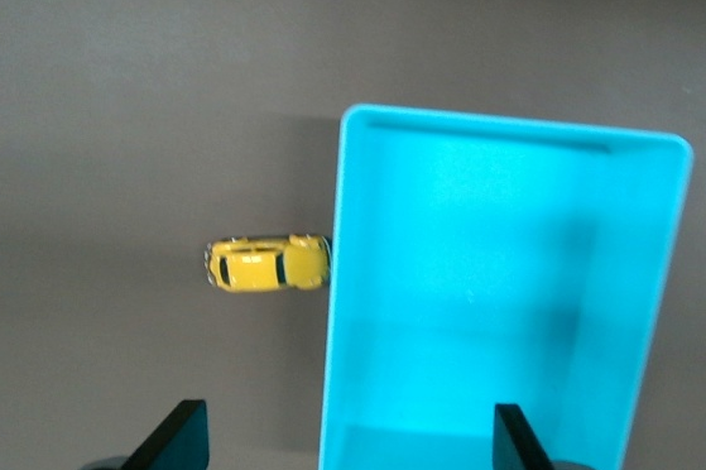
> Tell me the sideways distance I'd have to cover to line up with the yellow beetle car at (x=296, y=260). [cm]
Something like 6 centimeters to the left.
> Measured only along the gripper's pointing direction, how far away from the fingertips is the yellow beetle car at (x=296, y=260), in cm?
I'd say 26 centimeters.
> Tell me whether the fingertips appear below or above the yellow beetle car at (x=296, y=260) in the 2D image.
The fingertips appear below the yellow beetle car at (x=296, y=260) in the 2D image.
